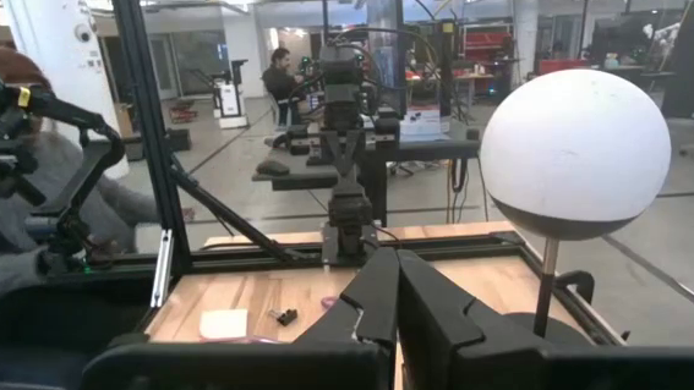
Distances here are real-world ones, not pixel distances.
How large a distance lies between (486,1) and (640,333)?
348.7 cm

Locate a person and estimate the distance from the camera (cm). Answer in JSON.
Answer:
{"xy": [0, 229], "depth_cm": 84.7}

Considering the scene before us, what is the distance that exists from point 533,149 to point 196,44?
15.580 ft

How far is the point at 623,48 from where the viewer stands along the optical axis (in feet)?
12.888

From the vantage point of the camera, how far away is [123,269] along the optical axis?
0.853m

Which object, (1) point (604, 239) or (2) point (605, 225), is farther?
(1) point (604, 239)

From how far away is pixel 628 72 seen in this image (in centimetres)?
393.1

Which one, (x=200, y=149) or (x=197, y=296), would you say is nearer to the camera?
(x=197, y=296)

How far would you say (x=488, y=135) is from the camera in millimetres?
485

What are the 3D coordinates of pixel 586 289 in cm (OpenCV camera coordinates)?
(43.2, 17.0, 69.6)

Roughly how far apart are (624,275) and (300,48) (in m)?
3.694

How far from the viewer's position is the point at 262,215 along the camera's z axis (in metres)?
3.110

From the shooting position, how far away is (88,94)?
142.35 inches

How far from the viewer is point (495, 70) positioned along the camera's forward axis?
424.6 cm

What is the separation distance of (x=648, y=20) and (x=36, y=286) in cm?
504.9

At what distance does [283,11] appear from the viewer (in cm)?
435.4

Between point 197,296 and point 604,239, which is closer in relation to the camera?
point 197,296

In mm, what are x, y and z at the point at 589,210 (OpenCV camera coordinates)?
(248, 16, 396)
